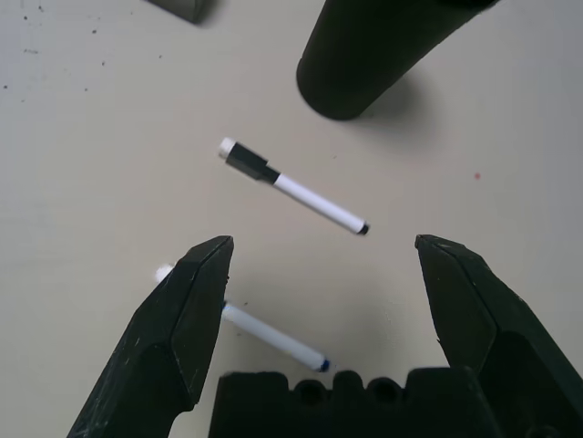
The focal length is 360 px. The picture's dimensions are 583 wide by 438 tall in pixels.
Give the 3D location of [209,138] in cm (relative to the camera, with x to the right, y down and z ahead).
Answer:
(-4.9, -4.8, 22.3)

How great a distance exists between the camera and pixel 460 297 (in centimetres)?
9.3

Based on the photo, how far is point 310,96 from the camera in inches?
9.78

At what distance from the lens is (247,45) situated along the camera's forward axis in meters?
0.252

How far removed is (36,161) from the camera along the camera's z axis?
0.187 m

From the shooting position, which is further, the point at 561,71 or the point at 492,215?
the point at 561,71

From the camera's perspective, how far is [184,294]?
87 mm

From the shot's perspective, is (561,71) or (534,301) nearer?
(534,301)

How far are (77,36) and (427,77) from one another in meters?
0.257

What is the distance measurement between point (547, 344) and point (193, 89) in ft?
0.722

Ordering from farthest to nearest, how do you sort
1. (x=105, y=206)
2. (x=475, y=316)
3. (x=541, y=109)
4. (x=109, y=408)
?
1. (x=541, y=109)
2. (x=105, y=206)
3. (x=475, y=316)
4. (x=109, y=408)

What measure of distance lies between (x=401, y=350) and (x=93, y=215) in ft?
0.645

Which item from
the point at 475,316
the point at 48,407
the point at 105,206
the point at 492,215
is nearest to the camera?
the point at 475,316

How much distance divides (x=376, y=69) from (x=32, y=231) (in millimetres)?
204

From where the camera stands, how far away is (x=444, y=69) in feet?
1.016

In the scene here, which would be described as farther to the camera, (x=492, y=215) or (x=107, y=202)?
(x=492, y=215)

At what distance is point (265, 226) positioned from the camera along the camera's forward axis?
21.9 centimetres

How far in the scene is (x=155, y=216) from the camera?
0.200 metres

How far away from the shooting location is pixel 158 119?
216mm

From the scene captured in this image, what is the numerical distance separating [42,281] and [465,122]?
0.316 m

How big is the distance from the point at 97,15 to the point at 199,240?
0.155m

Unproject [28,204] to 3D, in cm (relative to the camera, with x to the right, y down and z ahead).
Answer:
(-13.1, -0.6, 18.1)

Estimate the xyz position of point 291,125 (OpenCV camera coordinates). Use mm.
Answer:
(2, -61, 245)
